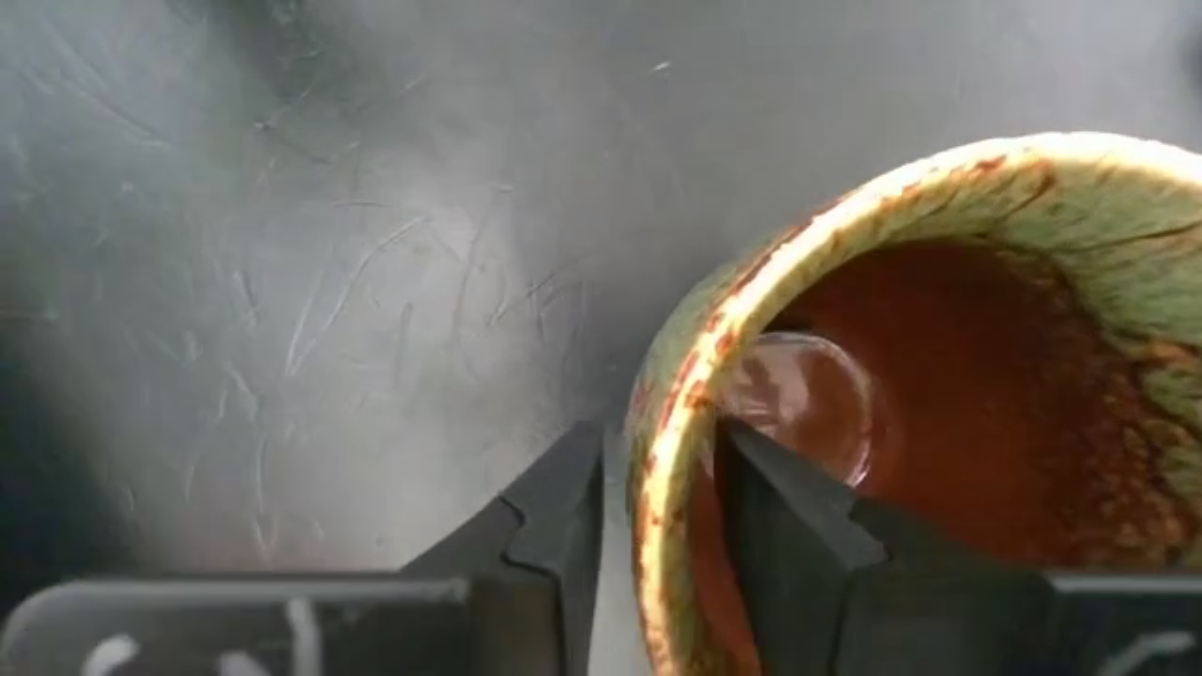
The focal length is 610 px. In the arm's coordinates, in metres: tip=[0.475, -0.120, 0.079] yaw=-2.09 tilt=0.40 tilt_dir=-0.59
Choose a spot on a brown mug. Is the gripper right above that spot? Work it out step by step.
Brown mug: pixel (1075, 203)
Where the gripper would land: (662, 450)
Gap right in the picture ≈ 0.053 m
Gap up in the picture ≈ 0.037 m
Picture right, in the arm's axes = (cos(yaw), sin(yaw)) = (cos(-2.09), sin(-2.09)) = (-0.496, -0.868)
Picture up, in the arm's axes = (-sin(yaw), cos(yaw)) = (0.868, -0.496)
Move = gap right × picture right + gap up × picture up = 0.053 × (-0.496, -0.868) + 0.037 × (0.868, -0.496) = (0.006, -0.064) m
New position = tip + move = (0.475, -0.120) + (0.006, -0.064) = (0.481, -0.184) m
Length of the move = √(0.006² + (-0.064)²) = 0.064 m
Lined up (within 0.02 m)? 0.064 ≥ 0.02, so no
